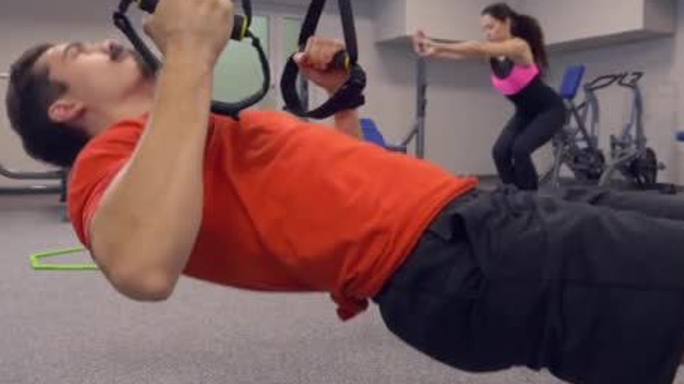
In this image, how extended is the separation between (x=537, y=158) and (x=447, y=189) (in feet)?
25.1

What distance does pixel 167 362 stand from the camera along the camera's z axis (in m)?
1.69

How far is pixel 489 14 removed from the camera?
3.90m

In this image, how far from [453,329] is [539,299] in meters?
0.12

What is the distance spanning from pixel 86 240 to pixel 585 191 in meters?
0.78

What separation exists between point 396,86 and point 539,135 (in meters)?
4.02

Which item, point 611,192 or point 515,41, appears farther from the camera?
point 515,41

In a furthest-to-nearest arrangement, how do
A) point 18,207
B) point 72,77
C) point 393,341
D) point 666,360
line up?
point 18,207
point 393,341
point 72,77
point 666,360

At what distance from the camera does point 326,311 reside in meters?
2.18

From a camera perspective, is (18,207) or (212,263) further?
(18,207)

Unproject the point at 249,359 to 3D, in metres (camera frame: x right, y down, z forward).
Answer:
(-0.22, 0.41, 1.70)

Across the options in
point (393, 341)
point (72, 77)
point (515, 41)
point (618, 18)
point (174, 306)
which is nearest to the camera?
point (72, 77)

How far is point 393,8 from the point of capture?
7.12 meters

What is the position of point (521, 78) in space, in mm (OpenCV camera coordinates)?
(962, -608, 3691)

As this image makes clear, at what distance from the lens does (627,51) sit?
6.99 m

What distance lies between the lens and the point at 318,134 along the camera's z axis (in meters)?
1.03

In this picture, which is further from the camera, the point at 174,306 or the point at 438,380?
the point at 174,306

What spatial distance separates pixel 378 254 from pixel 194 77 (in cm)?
31

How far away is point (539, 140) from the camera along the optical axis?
3726 mm

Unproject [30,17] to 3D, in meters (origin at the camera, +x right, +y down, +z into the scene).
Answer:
(-2.68, -1.51, 6.20)

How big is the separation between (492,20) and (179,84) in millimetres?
3331

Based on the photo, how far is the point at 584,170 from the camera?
6443 millimetres

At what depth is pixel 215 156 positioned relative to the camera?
104 centimetres
